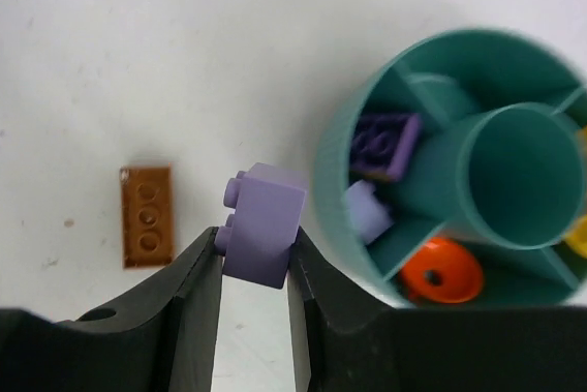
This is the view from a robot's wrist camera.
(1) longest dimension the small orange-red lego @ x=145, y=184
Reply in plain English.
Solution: around 62mm
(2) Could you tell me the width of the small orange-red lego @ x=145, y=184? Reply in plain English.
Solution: Close to 30mm.
